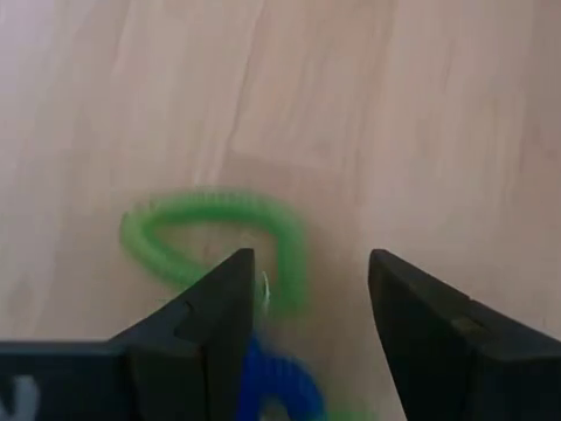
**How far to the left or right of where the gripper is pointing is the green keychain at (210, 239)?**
left by 33 mm

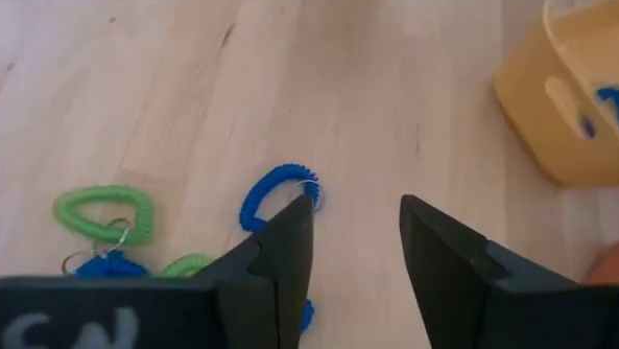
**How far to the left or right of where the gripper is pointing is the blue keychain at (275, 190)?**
left by 46 mm

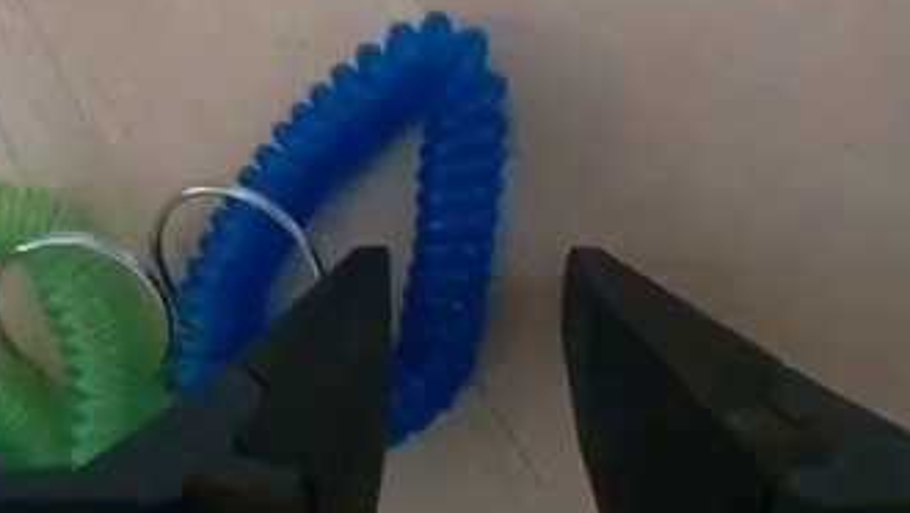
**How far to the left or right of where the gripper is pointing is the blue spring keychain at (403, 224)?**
left by 10 mm

